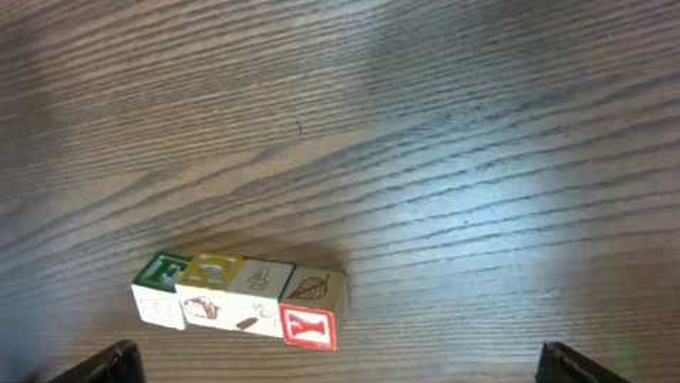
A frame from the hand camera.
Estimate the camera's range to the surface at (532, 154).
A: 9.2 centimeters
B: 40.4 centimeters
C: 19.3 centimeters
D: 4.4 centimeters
C
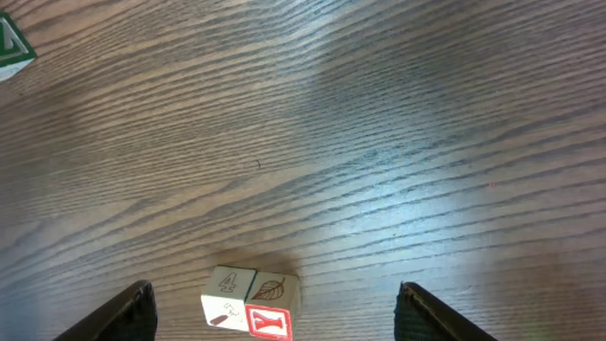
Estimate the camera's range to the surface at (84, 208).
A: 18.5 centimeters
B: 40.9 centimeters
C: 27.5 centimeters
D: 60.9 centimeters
C
